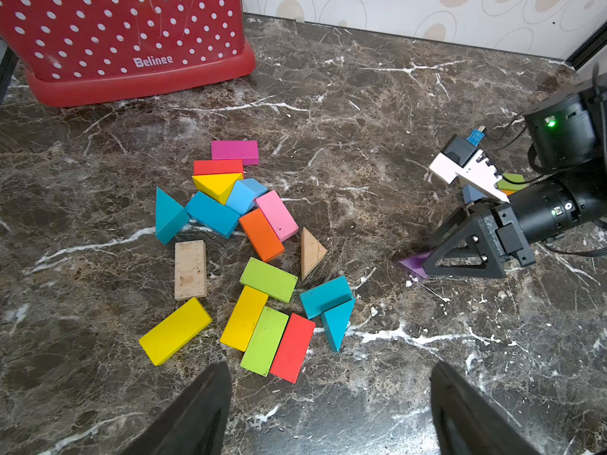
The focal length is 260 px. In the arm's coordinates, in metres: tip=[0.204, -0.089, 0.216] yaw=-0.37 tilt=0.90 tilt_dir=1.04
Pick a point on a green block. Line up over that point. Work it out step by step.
Green block: at (265, 340)
Where the gripper would land: (289, 360)
Offset right in the image: about -0.026 m
Offset up in the image: about 0.018 m
Image right, in the arm's axes = (cos(yaw), sin(yaw)) = (cos(-0.37), sin(-0.37)) = (0.932, -0.362)
Image up, in the arm's axes = (-sin(yaw), cos(yaw)) = (0.362, 0.932)
Move = offset right * image right + offset up * image up = -0.026 * (0.932, -0.362) + 0.018 * (0.362, 0.932) = (-0.018, 0.026) m
Goal = tip + move = (0.204, -0.089) + (-0.018, 0.026) = (0.186, -0.063) m
Length of the move = sqrt((-0.018)^2 + 0.026^2) = 0.032 m
Already lined up (within 0.02 m)? 0.032 >= 0.02, so no
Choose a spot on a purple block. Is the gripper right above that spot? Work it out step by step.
Purple block: at (224, 149)
Where the gripper would land: (289, 360)
Offset right in the image: about -0.102 m
Offset up in the image: about 0.240 m
Image right, in the arm's axes = (cos(yaw), sin(yaw)) = (cos(-0.37), sin(-0.37)) = (0.932, -0.362)
Image up, in the arm's axes = (-sin(yaw), cos(yaw)) = (0.362, 0.932)
Move = offset right * image right + offset up * image up = -0.102 * (0.932, -0.362) + 0.240 * (0.362, 0.932) = (-0.008, 0.261) m
Goal = tip + move = (0.204, -0.089) + (-0.008, 0.261) = (0.196, 0.172) m
Length of the move = sqrt((-0.008)^2 + 0.261^2) = 0.261 m
Lined up (within 0.02 m)? 0.261 >= 0.02, so no
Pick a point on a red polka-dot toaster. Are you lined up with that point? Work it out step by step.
Red polka-dot toaster: at (98, 50)
Where the gripper would land: (289, 360)
Offset right in the image: about -0.240 m
Offset up in the image: about 0.304 m
Image right, in the arm's axes = (cos(yaw), sin(yaw)) = (cos(-0.37), sin(-0.37)) = (0.932, -0.362)
Image up, in the arm's axes = (-sin(yaw), cos(yaw)) = (0.362, 0.932)
Move = offset right * image right + offset up * image up = -0.240 * (0.932, -0.362) + 0.304 * (0.362, 0.932) = (-0.114, 0.370) m
Goal = tip + move = (0.204, -0.089) + (-0.114, 0.370) = (0.090, 0.281) m
Length of the move = sqrt((-0.114)^2 + 0.370^2) = 0.387 m
Lined up (within 0.02 m)? 0.387 >= 0.02, so no
